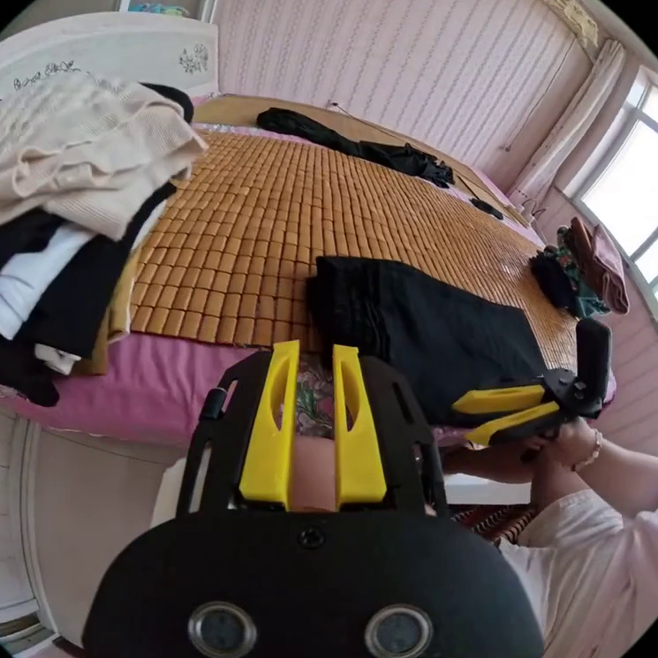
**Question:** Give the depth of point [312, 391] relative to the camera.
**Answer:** 33.7 cm

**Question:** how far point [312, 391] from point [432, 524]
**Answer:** 29.9 cm

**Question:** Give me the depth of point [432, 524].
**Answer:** 4.5 cm

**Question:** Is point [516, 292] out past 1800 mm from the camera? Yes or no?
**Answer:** no

